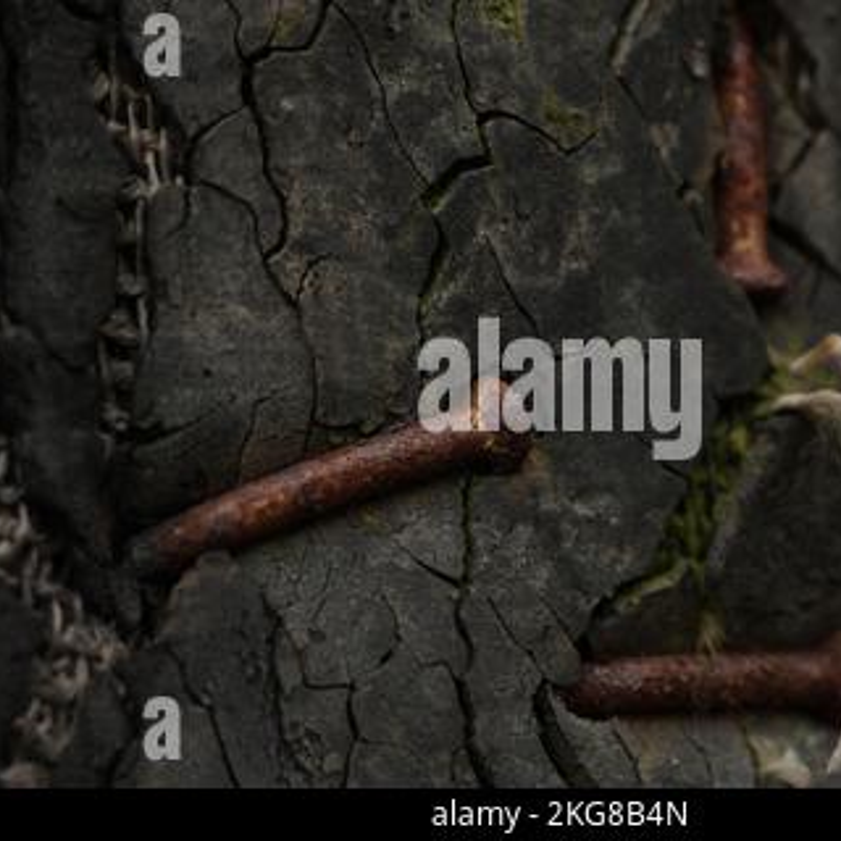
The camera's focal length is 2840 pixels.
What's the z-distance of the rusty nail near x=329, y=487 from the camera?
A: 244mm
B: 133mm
A
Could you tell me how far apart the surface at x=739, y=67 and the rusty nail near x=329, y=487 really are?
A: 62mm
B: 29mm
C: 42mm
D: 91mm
A
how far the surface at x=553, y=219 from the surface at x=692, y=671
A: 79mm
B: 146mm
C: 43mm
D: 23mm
C
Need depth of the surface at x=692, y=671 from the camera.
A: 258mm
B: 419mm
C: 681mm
A
